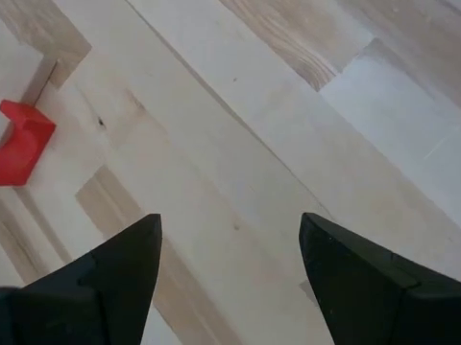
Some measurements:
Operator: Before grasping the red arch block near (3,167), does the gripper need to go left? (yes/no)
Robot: Yes
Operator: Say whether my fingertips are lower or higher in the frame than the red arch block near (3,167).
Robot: In the frame, the fingertips appear lower than the red arch block near (3,167).
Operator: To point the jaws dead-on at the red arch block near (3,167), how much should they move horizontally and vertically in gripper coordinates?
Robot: Move the gripper 6.6 inches to the left and 0.9 inches down.
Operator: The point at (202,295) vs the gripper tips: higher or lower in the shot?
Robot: In the shot, the point at (202,295) appears lower than the gripper tips.
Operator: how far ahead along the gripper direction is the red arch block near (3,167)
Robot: 5.3 inches or so.
